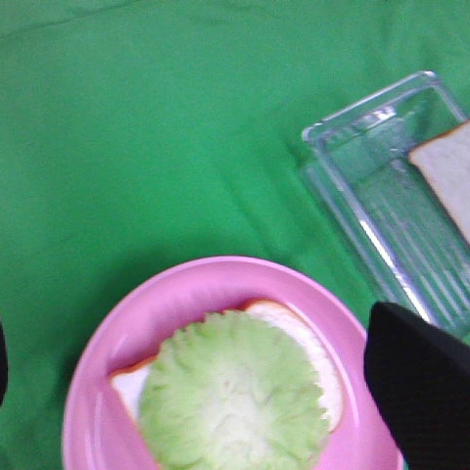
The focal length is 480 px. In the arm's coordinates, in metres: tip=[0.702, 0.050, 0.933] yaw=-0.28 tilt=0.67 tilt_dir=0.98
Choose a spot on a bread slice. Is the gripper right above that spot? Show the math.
Bread slice: pixel (456, 162)
Spot straight below the gripper: (105, 342)
Offset right in the picture ≈ 0.260 m
Offset up in the picture ≈ 0.138 m
Picture right, in the arm's axes = (cos(yaw), sin(yaw)) = (cos(-0.28), sin(-0.28)) = (0.961, -0.276)
Picture up, in the arm's axes = (-sin(yaw), cos(yaw)) = (0.276, 0.961)
Move = offset right * picture right + offset up * picture up = 0.260 * (0.961, -0.276) + 0.138 * (0.276, 0.961) = (0.288, 0.061) m
Goal = tip + move = (0.702, 0.050) + (0.288, 0.061) = (0.990, 0.111) m
Length of the move = sqrt(0.288^2 + 0.061^2) = 0.294 m
Lined up (within 0.02 m)? 0.294 >= 0.02, so no
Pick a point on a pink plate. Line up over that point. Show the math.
Pink plate: pixel (102, 440)
Spot straight below the gripper: (105, 342)
Offset right in the picture ≈ 0.003 m
Offset up in the picture ≈ -0.055 m
Picture right, in the arm's axes = (cos(yaw), sin(yaw)) = (cos(-0.28), sin(-0.28)) = (0.961, -0.276)
Picture up, in the arm's axes = (-sin(yaw), cos(yaw)) = (0.276, 0.961)
Move = offset right * picture right + offset up * picture up = 0.003 * (0.961, -0.276) + (-0.055) * (0.276, 0.961) = (-0.012, -0.054) m
Goal = tip + move = (0.702, 0.050) + (-0.012, -0.054) = (0.690, -0.004) m
Length of the move = sqrt((-0.012)^2 + (-0.054)^2) = 0.055 m
Already lined up (within 0.02 m)? 0.055 >= 0.02, so no
